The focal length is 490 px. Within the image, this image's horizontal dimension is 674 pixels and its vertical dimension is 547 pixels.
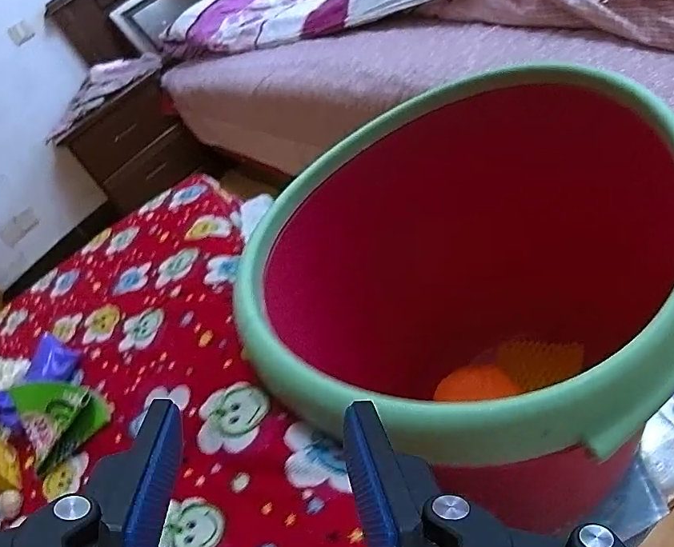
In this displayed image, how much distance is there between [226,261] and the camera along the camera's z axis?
0.318 m

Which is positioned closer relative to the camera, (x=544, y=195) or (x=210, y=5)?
(x=544, y=195)

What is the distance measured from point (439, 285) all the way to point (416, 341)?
0.050m

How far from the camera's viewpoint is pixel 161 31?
172.2 centimetres

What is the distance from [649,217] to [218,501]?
0.855 feet

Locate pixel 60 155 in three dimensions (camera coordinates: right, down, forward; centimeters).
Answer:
(-113.3, -50.4, 178.4)

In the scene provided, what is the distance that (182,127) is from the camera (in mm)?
1721

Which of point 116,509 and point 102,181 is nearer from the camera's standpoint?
point 116,509

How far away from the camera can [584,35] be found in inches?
21.77

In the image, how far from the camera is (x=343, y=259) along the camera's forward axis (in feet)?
1.083

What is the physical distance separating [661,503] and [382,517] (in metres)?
0.341

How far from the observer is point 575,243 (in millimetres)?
323

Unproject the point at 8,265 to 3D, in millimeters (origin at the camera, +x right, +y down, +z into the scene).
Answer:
(-1399, -44, 1786)

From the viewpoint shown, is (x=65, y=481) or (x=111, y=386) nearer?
(x=65, y=481)

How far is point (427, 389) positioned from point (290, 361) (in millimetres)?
251

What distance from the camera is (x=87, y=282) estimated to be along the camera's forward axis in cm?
39.7

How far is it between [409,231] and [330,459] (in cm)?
20.7

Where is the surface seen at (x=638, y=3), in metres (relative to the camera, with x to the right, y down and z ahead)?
(0.374, -0.318, 0.446)

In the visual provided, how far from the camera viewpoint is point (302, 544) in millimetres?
154

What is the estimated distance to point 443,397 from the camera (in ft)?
1.266

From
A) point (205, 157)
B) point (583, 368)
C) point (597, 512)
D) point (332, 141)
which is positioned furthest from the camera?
point (205, 157)

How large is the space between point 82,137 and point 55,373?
1528 mm

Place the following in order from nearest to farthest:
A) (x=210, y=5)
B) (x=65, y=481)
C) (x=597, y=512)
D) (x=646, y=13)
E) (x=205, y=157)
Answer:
1. (x=65, y=481)
2. (x=597, y=512)
3. (x=646, y=13)
4. (x=210, y=5)
5. (x=205, y=157)
